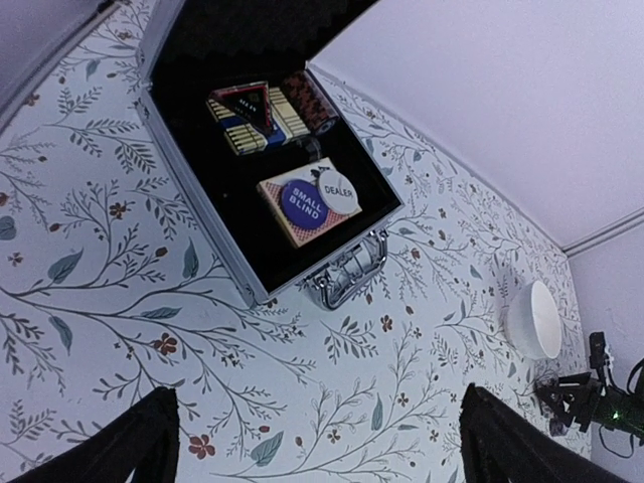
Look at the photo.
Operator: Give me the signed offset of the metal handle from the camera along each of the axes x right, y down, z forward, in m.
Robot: (0.033, 0.034, 0.331)
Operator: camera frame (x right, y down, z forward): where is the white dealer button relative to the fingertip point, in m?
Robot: (0.018, -0.095, 0.222)
